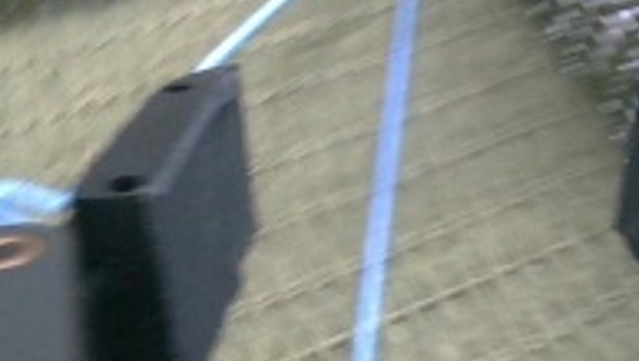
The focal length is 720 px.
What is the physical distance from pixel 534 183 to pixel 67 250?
0.684ft

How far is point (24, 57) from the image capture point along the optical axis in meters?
0.291

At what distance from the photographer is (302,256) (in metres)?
0.246

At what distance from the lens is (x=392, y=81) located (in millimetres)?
283

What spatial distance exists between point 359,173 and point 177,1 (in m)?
0.111

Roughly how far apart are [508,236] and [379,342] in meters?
0.060

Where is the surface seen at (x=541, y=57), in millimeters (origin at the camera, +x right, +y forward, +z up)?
(91, 287, 50)

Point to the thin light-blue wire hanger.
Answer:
[375,226]

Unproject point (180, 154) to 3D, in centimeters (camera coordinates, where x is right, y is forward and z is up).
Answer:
(-1.6, 8.8, 0.3)

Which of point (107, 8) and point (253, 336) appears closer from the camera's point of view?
point (253, 336)

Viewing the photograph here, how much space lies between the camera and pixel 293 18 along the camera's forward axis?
0.984ft

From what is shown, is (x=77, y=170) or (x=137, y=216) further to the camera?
(x=77, y=170)

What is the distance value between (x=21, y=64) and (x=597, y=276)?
0.751ft

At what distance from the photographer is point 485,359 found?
0.740ft

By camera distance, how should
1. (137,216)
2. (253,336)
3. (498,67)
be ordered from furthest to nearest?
(498,67) → (253,336) → (137,216)

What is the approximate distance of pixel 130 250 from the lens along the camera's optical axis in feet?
0.268

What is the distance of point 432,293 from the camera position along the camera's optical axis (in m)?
0.238

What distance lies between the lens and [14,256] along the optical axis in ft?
0.255
